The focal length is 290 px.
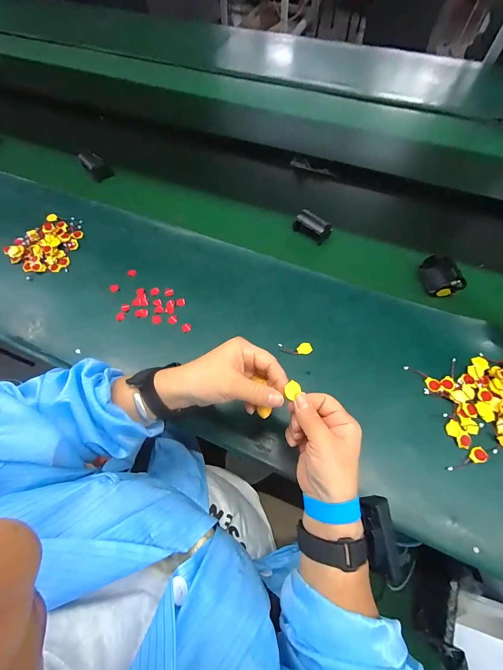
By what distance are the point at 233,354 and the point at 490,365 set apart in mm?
424

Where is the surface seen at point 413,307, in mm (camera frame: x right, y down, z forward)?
(278, -45, 511)

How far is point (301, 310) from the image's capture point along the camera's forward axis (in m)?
0.512

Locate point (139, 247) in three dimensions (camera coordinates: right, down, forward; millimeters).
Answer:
(-236, -179, 600)

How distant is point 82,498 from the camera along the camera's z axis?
23.8cm

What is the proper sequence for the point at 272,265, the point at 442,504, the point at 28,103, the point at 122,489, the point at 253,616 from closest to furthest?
the point at 253,616 → the point at 122,489 → the point at 442,504 → the point at 272,265 → the point at 28,103

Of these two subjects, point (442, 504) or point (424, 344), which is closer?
point (442, 504)

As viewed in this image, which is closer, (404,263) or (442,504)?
(442,504)

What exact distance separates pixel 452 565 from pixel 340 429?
0.422m

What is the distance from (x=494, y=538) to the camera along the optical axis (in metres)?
0.363

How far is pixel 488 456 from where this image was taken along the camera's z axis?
0.404m

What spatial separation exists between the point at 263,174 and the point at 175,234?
30.8 centimetres

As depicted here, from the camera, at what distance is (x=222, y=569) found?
249 mm

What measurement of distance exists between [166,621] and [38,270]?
2.078 ft

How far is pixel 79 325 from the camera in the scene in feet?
1.675

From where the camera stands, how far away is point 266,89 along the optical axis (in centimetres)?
94.1

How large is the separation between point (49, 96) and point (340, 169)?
939 mm

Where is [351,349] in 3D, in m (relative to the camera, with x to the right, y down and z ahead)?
(0.165, 0.027, 0.481)

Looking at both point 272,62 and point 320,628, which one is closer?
point 320,628

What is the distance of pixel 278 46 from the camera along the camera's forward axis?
48.46 inches

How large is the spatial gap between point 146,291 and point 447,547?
59.8 cm

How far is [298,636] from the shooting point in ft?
0.794

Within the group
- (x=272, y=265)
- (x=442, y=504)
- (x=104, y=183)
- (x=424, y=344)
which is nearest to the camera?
(x=442, y=504)
